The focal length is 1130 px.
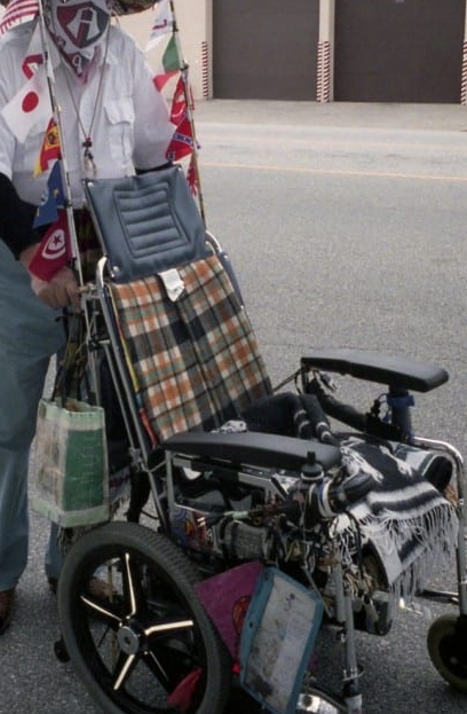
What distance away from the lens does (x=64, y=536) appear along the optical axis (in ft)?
11.1

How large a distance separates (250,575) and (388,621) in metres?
0.35

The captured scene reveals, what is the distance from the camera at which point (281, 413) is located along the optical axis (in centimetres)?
323

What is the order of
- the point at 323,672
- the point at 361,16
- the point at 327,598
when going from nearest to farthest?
the point at 327,598 < the point at 323,672 < the point at 361,16

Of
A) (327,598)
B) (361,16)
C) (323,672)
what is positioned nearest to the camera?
(327,598)

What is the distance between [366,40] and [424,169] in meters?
15.8

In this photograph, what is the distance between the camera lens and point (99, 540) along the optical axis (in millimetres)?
2939

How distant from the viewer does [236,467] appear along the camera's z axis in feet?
9.26

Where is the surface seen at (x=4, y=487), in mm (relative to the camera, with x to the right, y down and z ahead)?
(-686, 387, 3420)

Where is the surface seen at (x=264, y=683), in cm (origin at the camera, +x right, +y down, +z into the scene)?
(7, 75, 271)

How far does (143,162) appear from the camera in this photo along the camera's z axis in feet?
11.6

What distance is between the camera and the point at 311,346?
6074mm

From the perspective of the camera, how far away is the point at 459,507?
9.86 feet

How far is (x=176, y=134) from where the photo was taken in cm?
347

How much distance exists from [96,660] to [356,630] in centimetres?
74

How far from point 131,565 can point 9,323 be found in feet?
2.67

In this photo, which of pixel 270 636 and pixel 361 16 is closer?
pixel 270 636

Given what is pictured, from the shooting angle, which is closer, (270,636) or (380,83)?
(270,636)

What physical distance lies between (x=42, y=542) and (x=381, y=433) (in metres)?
1.47

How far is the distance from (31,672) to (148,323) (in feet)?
3.42

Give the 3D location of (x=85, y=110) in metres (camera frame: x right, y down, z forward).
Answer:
(-0.42, -0.70, 3.18)

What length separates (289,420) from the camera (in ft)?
10.6

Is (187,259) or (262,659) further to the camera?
(187,259)
